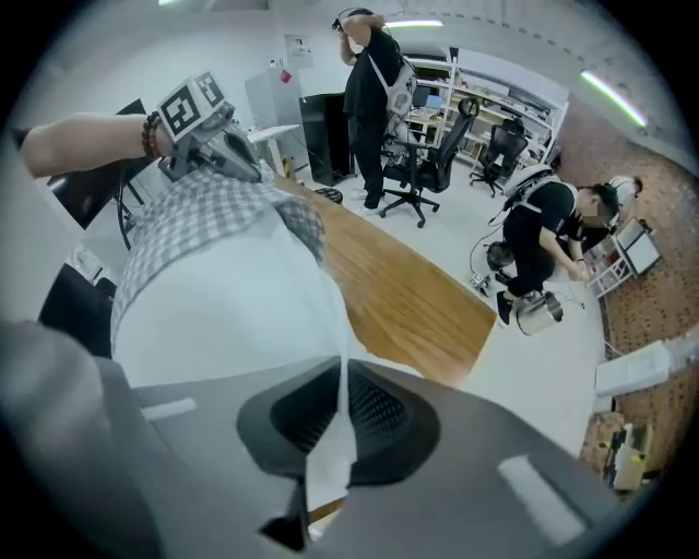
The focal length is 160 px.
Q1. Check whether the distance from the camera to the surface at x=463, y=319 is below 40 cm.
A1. yep

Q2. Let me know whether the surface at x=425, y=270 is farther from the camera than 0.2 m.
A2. yep

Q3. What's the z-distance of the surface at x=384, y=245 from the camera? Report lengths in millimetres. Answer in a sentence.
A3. The surface at x=384, y=245 is at a depth of 369 mm.

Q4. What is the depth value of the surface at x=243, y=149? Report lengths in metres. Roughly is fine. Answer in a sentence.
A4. The surface at x=243, y=149 appears at a camera distance of 0.21 m.

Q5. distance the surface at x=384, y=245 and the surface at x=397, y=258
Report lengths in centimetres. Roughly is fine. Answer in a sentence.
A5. distance from the surface at x=384, y=245 to the surface at x=397, y=258 is roughly 4 cm

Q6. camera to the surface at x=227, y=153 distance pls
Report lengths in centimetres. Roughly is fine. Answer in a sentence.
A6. The distance between the lens and the surface at x=227, y=153 is 17 cm.

